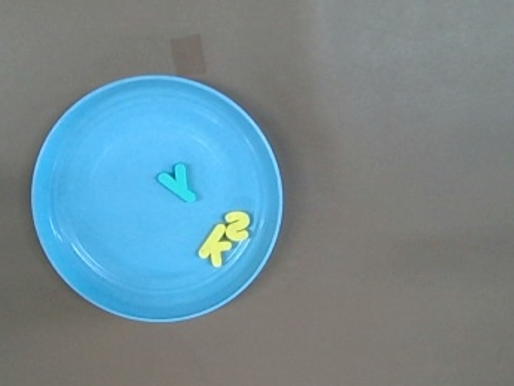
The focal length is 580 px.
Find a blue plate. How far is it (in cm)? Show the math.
Position in the image: (146, 165)
Opposite edges: (31, 198), (281, 198)
Size in the image = 281 - 31 = 250 px
Physical size ≈ 19.7 cm
Depth = focal length * physical size / size in the image = 580 * 19.7 / 250 = 45.7 cm
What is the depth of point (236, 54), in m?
0.452
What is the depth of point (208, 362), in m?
0.513
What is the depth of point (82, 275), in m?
0.479
